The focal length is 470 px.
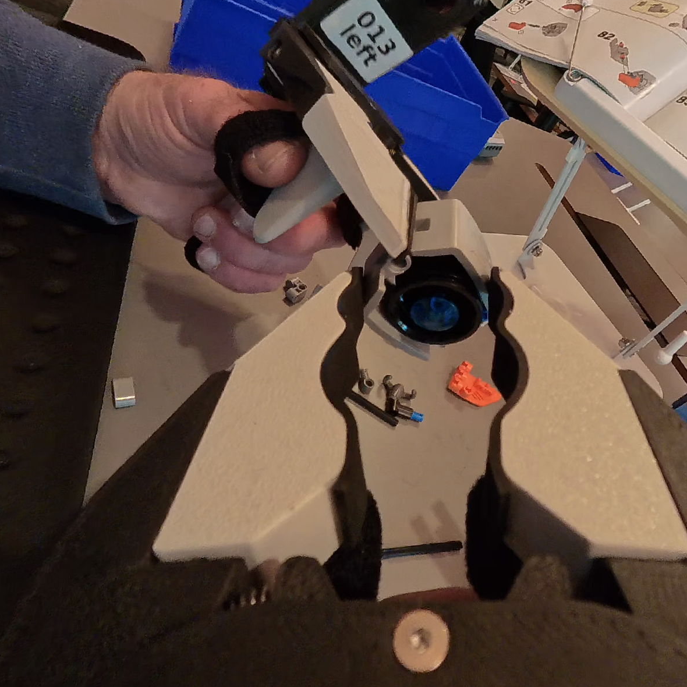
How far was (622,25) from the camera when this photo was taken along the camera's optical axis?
29.9cm

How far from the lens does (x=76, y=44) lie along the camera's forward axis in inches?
9.36

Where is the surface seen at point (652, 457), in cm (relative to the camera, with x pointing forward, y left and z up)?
(6.8, -5.0, -1.8)

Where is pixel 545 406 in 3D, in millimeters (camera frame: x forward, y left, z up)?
(79, -37, -11)

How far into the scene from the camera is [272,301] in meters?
0.323

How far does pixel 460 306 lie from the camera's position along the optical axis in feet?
0.462

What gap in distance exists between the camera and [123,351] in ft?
0.880

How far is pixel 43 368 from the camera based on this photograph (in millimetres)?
228

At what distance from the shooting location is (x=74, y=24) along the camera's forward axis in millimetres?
441

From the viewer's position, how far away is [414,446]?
0.285m

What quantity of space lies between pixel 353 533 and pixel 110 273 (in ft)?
0.610

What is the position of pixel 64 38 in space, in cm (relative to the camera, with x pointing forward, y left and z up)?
(23.8, 12.4, 14.3)

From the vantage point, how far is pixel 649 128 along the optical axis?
26.9cm
